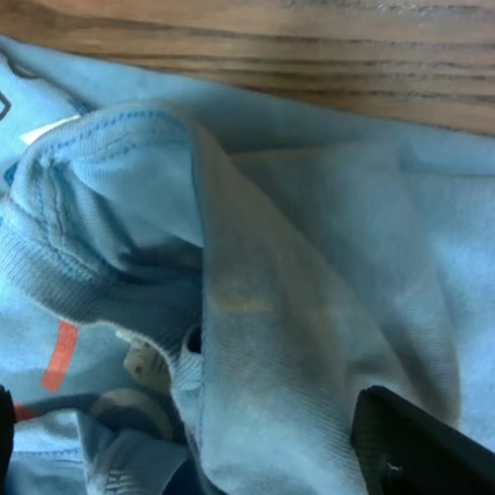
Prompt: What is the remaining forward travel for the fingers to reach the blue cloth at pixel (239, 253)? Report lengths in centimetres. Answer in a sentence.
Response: The forward distance from the fingertips along the tool axis to the blue cloth at pixel (239, 253) is 1.1cm.

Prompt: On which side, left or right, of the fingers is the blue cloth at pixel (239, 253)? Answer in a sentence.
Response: From the hand's current position, the blue cloth at pixel (239, 253) is to the right.

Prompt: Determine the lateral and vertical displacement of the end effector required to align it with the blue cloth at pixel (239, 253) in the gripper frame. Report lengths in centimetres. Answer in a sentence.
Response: The alignment correction needed for the blue cloth at pixel (239, 253) in gripper coordinates is 1.2cm to the right and 3.2cm up.

